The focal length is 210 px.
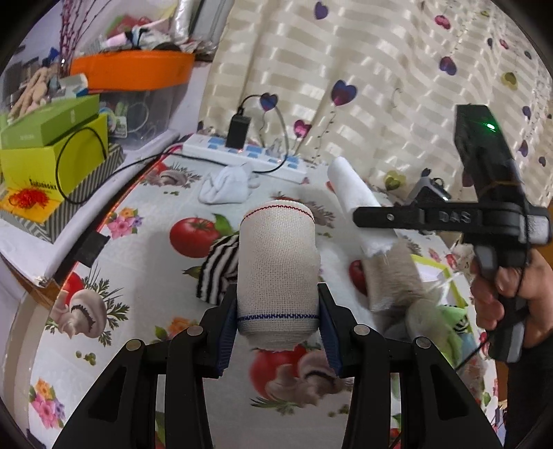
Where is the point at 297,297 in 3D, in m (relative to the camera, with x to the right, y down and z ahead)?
(0.010, 0.029, 0.095)

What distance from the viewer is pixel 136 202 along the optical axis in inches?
10.02

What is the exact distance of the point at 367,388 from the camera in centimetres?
4.6

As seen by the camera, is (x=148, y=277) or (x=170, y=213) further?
(x=170, y=213)

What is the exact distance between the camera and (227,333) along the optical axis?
0.08 m

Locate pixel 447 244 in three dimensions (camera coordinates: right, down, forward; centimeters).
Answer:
(59.9, 3.3, 56.8)

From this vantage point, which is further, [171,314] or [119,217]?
[119,217]

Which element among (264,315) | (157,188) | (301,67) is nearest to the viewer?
(264,315)

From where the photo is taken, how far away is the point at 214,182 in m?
0.28

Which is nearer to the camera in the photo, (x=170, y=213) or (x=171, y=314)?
(x=171, y=314)

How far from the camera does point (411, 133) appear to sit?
445 mm

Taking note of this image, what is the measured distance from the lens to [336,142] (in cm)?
48.8

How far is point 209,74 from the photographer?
373 millimetres

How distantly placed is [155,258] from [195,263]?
0.05m

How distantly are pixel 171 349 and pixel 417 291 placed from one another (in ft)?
0.84

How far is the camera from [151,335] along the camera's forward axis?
6.02 inches

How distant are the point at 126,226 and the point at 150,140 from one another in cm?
29.1

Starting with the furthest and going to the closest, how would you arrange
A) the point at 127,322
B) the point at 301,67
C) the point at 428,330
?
the point at 301,67 → the point at 428,330 → the point at 127,322

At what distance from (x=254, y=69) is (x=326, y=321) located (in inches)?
19.18

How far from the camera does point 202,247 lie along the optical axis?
24.2 centimetres

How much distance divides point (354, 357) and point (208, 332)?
57 mm

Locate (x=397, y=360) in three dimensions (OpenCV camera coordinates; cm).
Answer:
(4.6, 4.8, 6.0)

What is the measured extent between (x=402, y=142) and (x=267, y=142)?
0.37 metres
